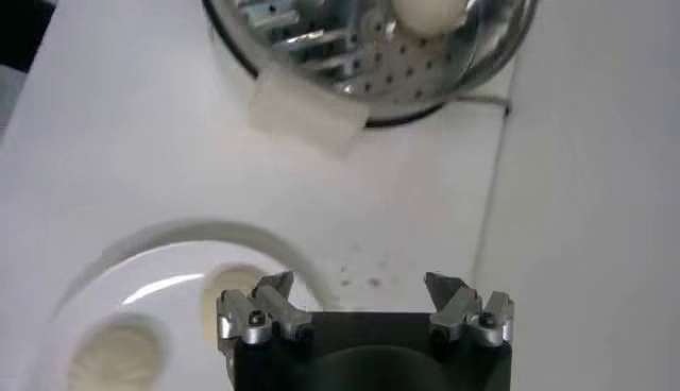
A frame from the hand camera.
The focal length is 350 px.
**Question:** How far does the steamer at pixel (361, 63) lie from the point of view of this shot?
**Answer:** 32.9 cm

**Question:** checking depth order, pixel (370, 224) or pixel (272, 376) nearer the camera?
**Answer:** pixel (272, 376)

**Question:** Determine whether pixel (405, 160) is positioned farther from the camera than pixel (316, 33).
**Answer:** yes

**Question:** Where along the depth axis is pixel (292, 210), counting from the camera?
**Answer:** 43.9 cm

